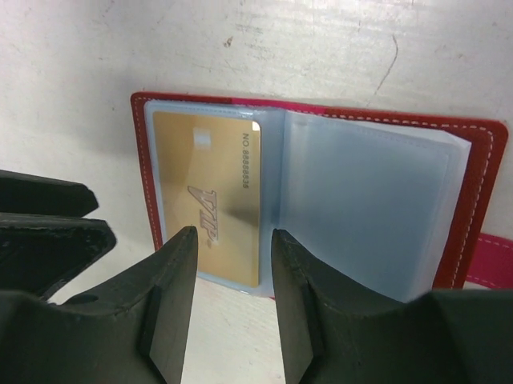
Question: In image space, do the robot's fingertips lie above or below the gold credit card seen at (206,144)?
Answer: below

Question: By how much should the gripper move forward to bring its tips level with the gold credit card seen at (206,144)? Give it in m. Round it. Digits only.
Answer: 0.03

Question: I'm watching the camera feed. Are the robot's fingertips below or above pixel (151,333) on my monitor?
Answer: above

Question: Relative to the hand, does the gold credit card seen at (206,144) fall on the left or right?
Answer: left

